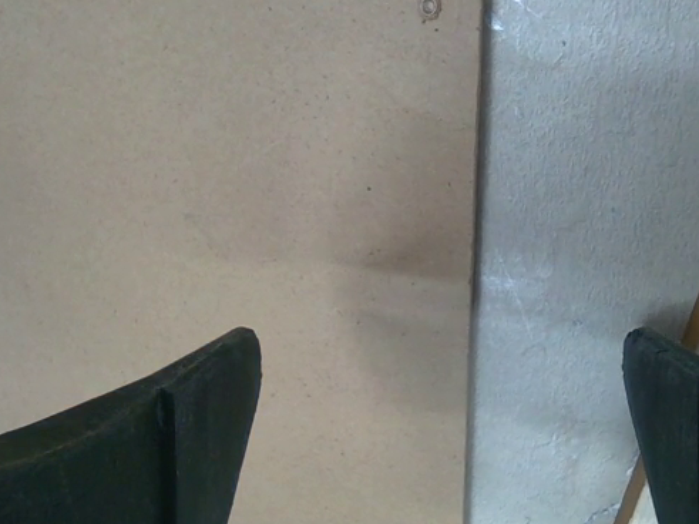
**Question:** Please report the distance between the lens and point (537, 467). [cm] Round it.
**Answer:** 18cm

**Question:** camera to point (439, 491) distance pls
[cm] Round it.
**Answer:** 20cm

**Question:** distance from point (460, 504) to point (180, 120)? [cm] Round it.
**Answer:** 15cm

**Question:** Give the depth of point (180, 120) relative to the camera. [cm] Round it.
**Answer:** 19cm

**Question:** How distant is point (632, 359) from point (537, 467)? [cm] Round it.
**Answer:** 6cm

**Question:** Point (460, 504) is how far from the camera? [cm] Round it.
**Answer:** 20cm

